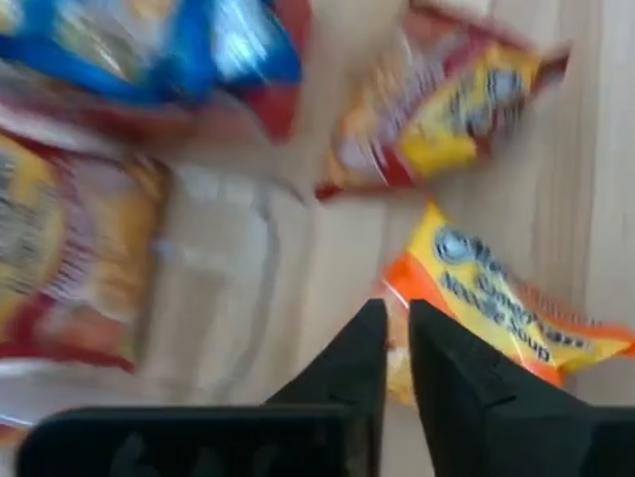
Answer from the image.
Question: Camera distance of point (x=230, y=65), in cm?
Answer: 22.2 cm

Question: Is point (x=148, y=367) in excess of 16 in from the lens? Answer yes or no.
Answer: no

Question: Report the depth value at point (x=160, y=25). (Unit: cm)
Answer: 23.4 cm

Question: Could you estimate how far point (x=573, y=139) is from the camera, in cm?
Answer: 25.1 cm

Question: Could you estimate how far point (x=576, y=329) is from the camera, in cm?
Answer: 20.6 cm

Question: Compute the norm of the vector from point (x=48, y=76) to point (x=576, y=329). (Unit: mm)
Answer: 306 mm

